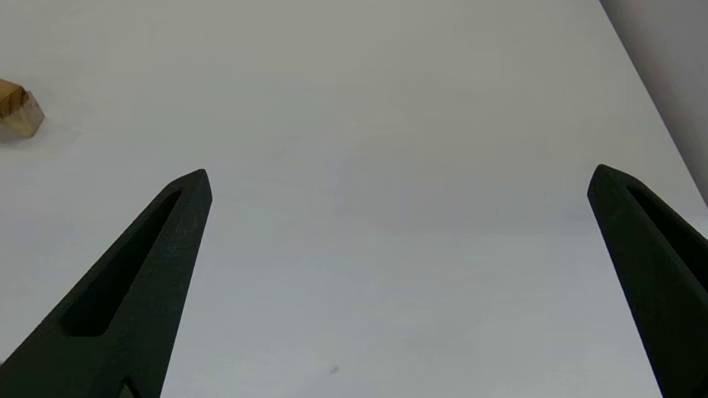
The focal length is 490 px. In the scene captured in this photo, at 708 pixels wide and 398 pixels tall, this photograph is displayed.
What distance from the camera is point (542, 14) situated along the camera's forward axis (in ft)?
2.060

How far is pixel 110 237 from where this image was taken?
36.0 cm

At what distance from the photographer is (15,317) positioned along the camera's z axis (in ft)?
1.030

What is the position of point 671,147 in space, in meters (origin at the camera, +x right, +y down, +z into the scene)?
(0.298, -0.049, 0.459)

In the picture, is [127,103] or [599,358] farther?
[127,103]

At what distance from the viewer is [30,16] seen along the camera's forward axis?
0.574 meters

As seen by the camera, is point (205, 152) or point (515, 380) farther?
point (205, 152)

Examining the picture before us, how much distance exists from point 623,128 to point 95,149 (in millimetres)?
488

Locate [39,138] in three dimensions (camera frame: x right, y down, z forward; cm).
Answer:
(-27.8, -5.4, 43.1)

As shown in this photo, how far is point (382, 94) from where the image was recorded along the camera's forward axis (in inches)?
19.54

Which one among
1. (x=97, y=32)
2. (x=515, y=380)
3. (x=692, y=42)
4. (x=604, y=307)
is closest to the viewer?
(x=515, y=380)

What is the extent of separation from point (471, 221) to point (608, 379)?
0.143 m

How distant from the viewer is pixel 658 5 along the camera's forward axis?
0.551m

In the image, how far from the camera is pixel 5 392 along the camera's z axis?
0.214ft

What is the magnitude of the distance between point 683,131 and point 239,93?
0.442m

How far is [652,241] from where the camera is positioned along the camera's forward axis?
0.313ft

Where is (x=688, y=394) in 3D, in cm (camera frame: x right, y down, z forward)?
(5.7, 3.3, 8.3)

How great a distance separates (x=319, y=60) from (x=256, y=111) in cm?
10.7

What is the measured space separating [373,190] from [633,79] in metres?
0.341

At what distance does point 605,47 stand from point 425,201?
1.144ft

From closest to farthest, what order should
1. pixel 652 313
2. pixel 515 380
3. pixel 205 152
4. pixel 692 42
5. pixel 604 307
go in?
1. pixel 652 313
2. pixel 515 380
3. pixel 604 307
4. pixel 205 152
5. pixel 692 42

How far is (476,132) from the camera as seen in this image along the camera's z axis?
0.461m
